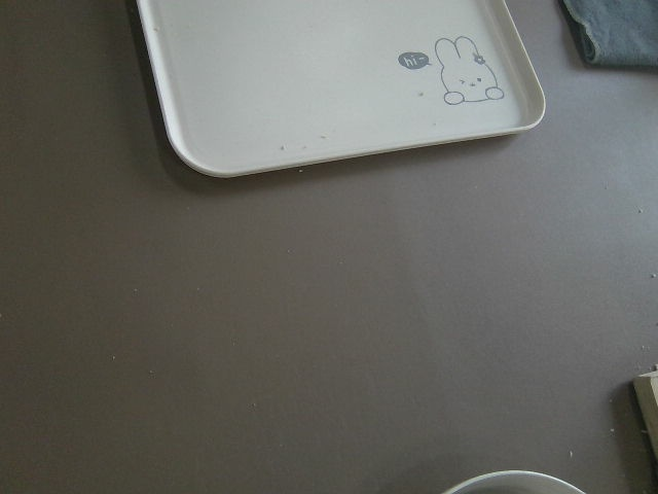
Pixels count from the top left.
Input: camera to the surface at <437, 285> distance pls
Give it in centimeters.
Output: 33.9 cm
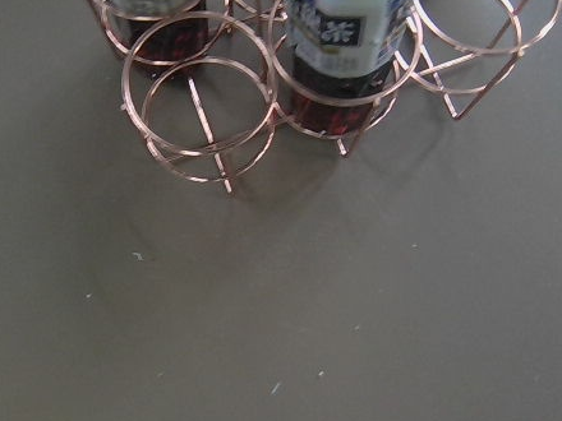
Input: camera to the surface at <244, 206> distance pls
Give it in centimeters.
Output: 43.7 cm
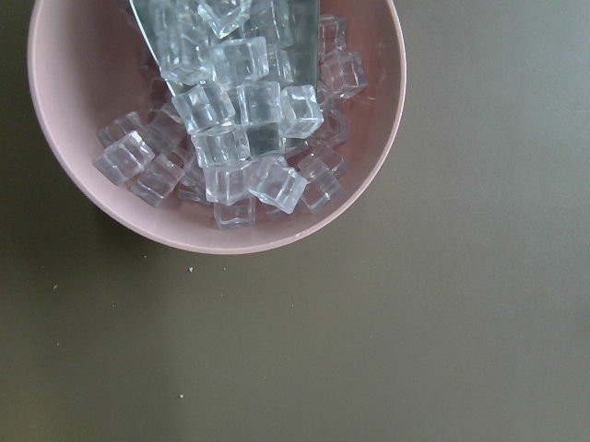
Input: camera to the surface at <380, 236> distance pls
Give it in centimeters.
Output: 34.7 cm
